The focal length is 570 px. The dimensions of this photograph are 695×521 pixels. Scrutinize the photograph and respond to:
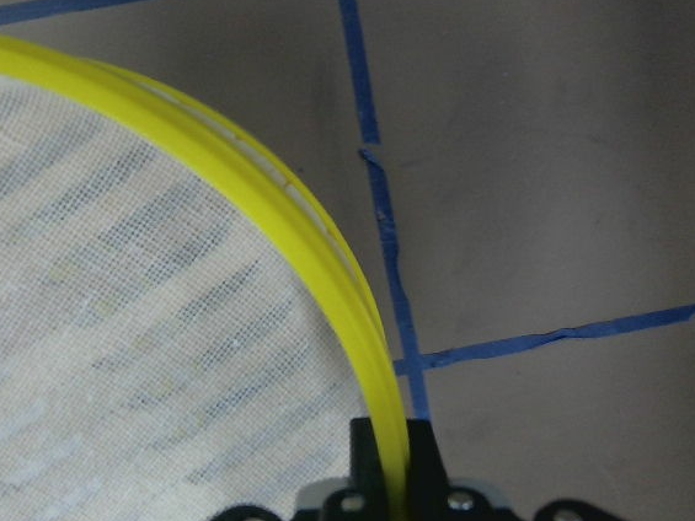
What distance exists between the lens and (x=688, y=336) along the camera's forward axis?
1.155 feet

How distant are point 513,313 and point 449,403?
68 mm

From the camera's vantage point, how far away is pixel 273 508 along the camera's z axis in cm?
16.7

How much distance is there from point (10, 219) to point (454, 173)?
0.24 meters

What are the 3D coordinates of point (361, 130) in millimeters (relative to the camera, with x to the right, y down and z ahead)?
(8, -74, 326)

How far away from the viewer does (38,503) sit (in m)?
0.17

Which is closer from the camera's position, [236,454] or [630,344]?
[236,454]

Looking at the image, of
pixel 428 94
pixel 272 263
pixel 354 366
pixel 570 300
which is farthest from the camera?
pixel 570 300

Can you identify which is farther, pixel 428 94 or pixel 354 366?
pixel 428 94

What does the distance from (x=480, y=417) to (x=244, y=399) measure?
0.23 m

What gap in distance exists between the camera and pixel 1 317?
151mm

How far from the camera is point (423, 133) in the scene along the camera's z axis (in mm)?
327

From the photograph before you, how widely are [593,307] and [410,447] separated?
246mm

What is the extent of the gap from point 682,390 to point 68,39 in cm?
41.8

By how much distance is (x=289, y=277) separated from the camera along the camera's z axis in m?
0.15

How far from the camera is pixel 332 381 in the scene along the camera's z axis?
0.16 metres

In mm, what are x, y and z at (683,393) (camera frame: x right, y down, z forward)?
(210, 83, 358)

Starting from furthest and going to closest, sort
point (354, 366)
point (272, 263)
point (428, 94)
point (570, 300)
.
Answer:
1. point (570, 300)
2. point (428, 94)
3. point (272, 263)
4. point (354, 366)

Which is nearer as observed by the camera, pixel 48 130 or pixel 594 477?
pixel 48 130

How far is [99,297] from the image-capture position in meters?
0.15

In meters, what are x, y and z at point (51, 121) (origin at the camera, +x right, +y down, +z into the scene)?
(-0.072, -0.034, 0.138)

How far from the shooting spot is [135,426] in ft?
0.54

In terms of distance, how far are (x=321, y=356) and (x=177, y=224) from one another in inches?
2.05
